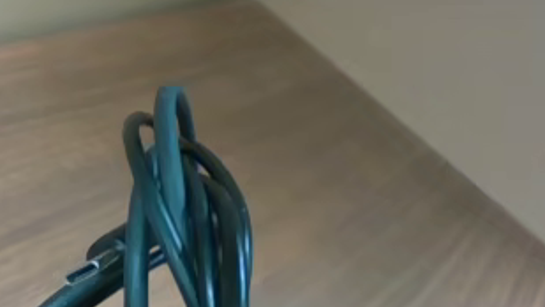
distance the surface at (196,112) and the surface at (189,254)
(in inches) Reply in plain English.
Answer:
They're about 23.6in apart.
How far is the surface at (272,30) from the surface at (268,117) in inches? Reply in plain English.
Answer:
They're about 8.5in apart.
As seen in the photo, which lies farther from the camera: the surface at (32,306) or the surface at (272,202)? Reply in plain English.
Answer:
The surface at (272,202).
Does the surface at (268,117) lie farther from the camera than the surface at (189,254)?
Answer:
yes
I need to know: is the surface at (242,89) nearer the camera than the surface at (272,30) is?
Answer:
yes
